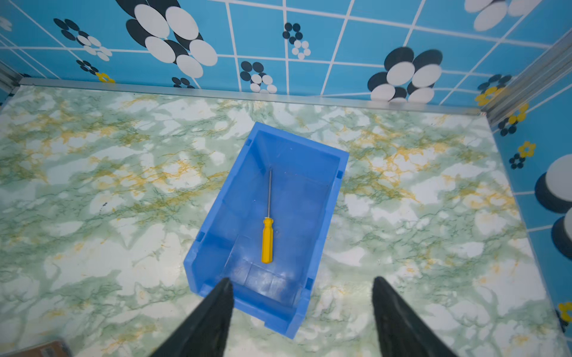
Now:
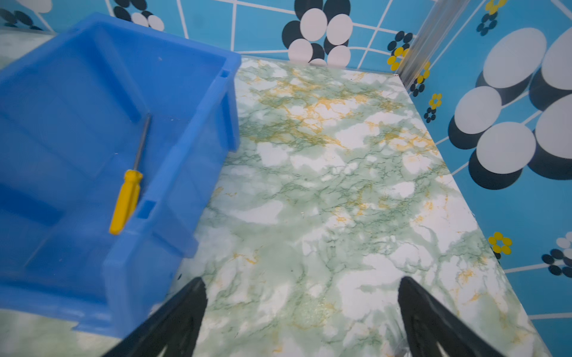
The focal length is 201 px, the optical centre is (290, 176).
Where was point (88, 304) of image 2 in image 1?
[270, 315]
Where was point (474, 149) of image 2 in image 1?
[562, 215]
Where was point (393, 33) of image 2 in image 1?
[487, 76]
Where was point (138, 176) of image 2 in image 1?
[271, 222]
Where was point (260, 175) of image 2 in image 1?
[347, 224]
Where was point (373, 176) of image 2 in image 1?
[442, 233]
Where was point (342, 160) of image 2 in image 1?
[415, 215]
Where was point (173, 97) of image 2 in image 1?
[289, 162]
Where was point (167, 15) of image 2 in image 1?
[276, 74]
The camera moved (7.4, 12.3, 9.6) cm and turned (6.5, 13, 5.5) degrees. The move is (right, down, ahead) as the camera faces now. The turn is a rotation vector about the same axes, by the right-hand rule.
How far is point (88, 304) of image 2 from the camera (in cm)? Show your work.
Same point in image 1: (270, 315)
Lens distortion: small, but non-square pixels can throw off triangulation
Estimated depth ≈ 13.9 cm
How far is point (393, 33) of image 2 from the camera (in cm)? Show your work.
Same point in image 1: (487, 76)
Lens distortion: small, but non-square pixels can throw off triangulation
Estimated depth ≈ 45.8 cm
